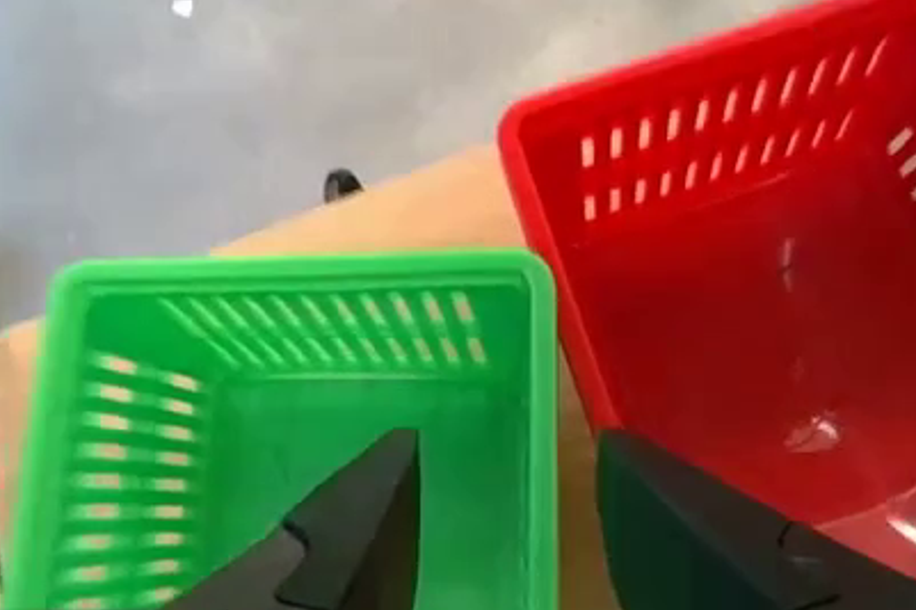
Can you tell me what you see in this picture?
I see a green plastic basket and a red plastic basket with slotted sides next to each other on a tan surface, with a grey floor beyond and my dark gripper fingers in the foreground.
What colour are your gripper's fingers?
Black or dark grey
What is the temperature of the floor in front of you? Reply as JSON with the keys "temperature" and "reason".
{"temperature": null, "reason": "I can't tell the floor's temperature from a photo."}
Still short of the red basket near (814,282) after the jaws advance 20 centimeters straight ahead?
No
